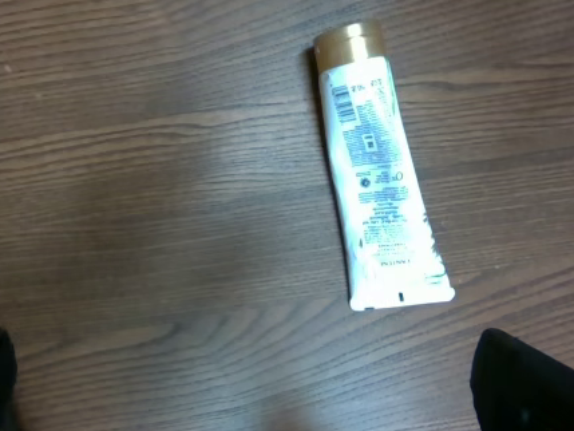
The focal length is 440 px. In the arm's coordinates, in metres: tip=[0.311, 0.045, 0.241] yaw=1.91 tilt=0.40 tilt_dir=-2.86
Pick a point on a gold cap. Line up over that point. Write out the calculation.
Gold cap: pixel (348, 44)
Where the gripper would land: (225, 224)
Offset right in the picture ≈ 0.080 m
Offset up in the picture ≈ 0.129 m
Picture right, in the arm's axes = (cos(yaw), sin(yaw)) = (cos(1.91), sin(1.91)) = (-0.333, 0.943)
Picture up, in the arm's axes = (-sin(yaw), cos(yaw)) = (-0.943, -0.333)
Move = offset right × picture right + offset up × picture up = 0.080 × (-0.333, 0.943) + 0.129 × (-0.943, -0.333) = (-0.148, 0.032) m
Goal = tip + move = (0.311, 0.045) + (-0.148, 0.032) = (0.163, 0.077) m
Distance to move = √((-0.148)² + 0.032²) = 0.151 m
Already lined up (within 0.02 m)? 0.151 ≥ 0.02, so no
